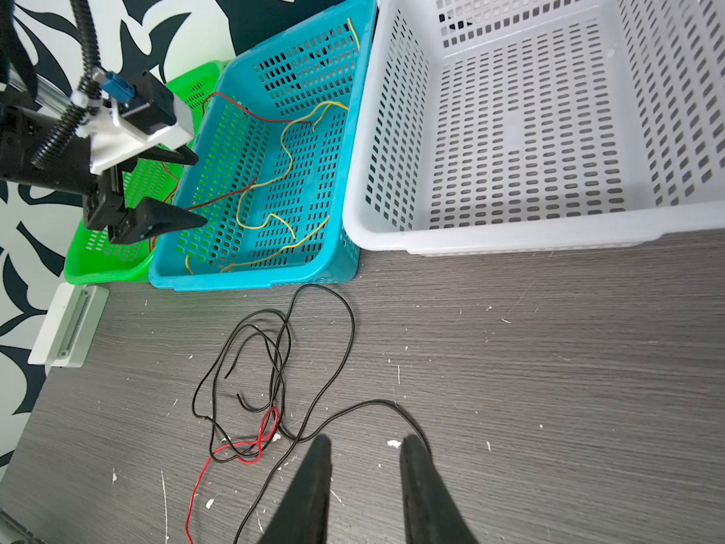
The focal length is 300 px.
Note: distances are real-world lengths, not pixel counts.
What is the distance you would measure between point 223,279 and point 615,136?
0.388 metres

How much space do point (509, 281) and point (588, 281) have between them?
0.200 ft

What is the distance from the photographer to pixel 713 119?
0.605ft

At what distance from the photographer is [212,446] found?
14.57 inches

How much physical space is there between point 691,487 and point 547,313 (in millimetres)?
127

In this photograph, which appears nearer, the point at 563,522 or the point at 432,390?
the point at 563,522

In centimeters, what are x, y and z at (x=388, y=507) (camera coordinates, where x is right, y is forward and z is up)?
(2.3, 26.1, -19.0)

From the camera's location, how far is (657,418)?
203 millimetres

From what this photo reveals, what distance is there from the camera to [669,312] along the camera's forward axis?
22.0 cm

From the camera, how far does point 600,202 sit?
0.264m

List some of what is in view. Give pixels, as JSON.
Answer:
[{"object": "black strand", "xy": [376, 403]}]

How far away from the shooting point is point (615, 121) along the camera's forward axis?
0.277m

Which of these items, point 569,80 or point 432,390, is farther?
point 569,80

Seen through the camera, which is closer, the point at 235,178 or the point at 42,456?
the point at 235,178

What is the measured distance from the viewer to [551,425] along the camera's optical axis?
229 mm

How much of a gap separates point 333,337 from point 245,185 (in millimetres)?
273

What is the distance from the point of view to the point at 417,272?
12.90 inches

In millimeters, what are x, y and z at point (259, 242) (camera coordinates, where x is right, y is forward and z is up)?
(-150, 451, 40)
